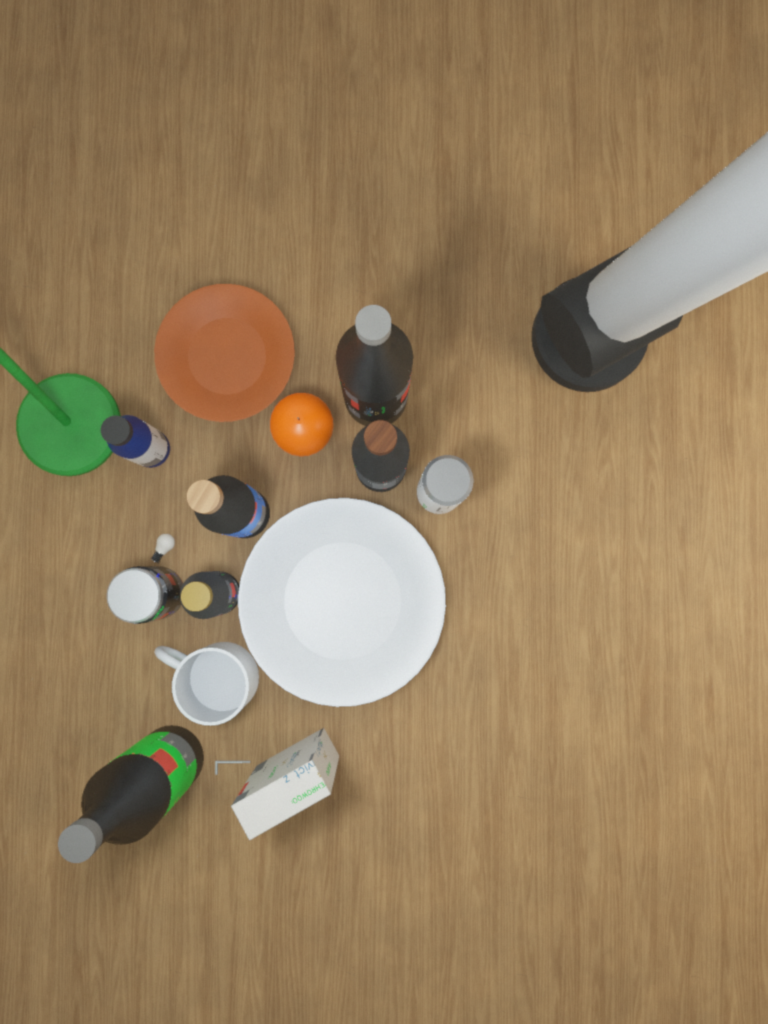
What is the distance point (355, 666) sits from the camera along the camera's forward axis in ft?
3.18

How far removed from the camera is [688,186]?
1.02 m

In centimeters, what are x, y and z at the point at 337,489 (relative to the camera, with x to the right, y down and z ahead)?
(-5.5, -2.7, 98.9)

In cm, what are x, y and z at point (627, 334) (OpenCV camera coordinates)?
(24.2, -17.7, 82.8)

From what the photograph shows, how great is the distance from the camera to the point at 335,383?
3.274 feet

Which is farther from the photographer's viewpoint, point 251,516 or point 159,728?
point 159,728

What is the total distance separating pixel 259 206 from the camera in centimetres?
101.2

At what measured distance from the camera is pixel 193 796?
96.5 centimetres

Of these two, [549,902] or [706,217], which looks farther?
[549,902]

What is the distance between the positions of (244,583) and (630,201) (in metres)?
0.66

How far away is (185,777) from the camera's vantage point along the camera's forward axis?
87.6 centimetres

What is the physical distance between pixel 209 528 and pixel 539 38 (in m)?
0.73

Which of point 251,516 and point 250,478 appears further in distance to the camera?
point 250,478

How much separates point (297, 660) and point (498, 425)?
36.5cm

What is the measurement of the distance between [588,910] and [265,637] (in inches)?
19.16

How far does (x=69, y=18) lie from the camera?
1.03 metres

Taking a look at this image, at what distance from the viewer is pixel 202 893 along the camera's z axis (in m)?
0.96
